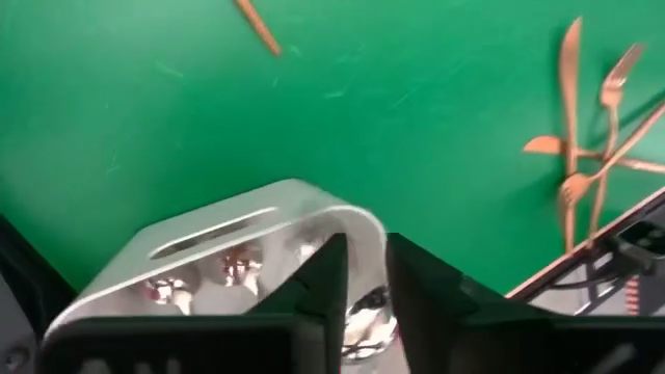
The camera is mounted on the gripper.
1. Find the left/right offset of the slim copper utensil at (613, 84) relative to the tips of the gripper. I need it in centimetres.
right: 23.7
2. Quick one: fingertip distance to the gold knife at (568, 55)? I need it in centimetres. Digits only.
27.4
3. how much further does the gripper need to advance to be level with the slim copper utensil at (613, 84)
I need it in centimetres. Digits only.
21.6
